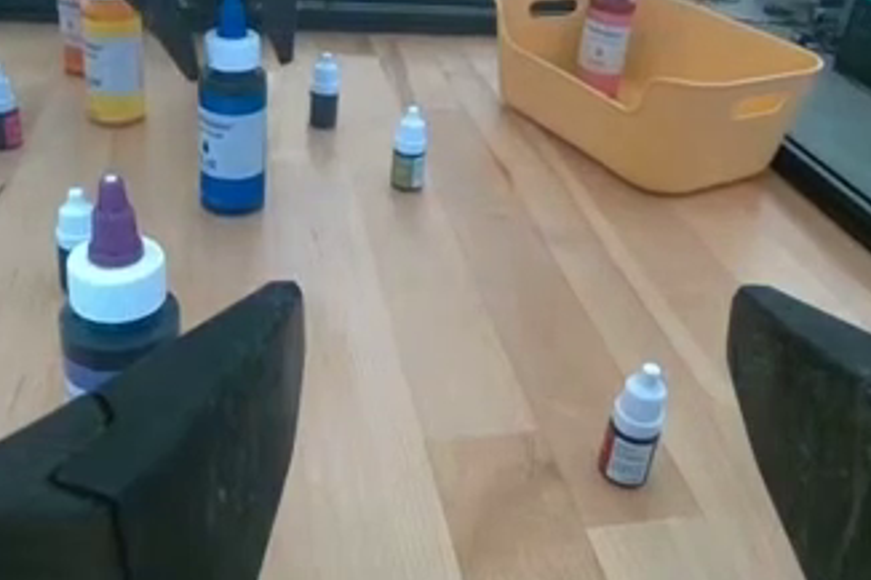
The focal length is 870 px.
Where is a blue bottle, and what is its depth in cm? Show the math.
Location: (233, 81)
Opposite edges: (199, 98), (265, 98)
Span in the image = 265 − 199 = 66 px
Real span ≈ 3.2 cm
Depth = focal length × real span ÷ span in the image = 870 × 3.2 ÷ 66 = 42.2 cm
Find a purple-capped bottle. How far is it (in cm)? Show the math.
Location: (121, 308)
Opposite edges: (68, 288), (164, 277)
Span in the image = √((164 − 68)² + (288 − 277)²) = 97 px
Real span ≈ 2.6 cm
Depth = focal length × real span ÷ span in the image = 870 × 2.6 ÷ 97 = 23.3 cm
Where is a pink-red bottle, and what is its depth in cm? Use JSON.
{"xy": [602, 57], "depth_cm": 61.3}
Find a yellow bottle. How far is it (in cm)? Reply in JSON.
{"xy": [126, 108], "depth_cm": 52.8}
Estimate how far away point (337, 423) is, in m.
0.325
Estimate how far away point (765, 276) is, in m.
0.449
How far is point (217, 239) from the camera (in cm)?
43.0
